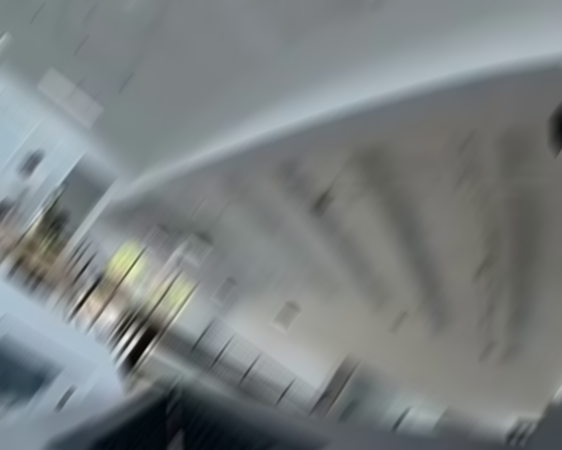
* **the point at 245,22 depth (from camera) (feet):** 8
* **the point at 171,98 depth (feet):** 12
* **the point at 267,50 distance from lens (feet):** 9
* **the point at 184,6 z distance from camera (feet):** 8
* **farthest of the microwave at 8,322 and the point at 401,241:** point at 401,241
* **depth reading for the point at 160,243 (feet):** 19
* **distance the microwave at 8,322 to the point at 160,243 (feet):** 19
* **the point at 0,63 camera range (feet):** 10
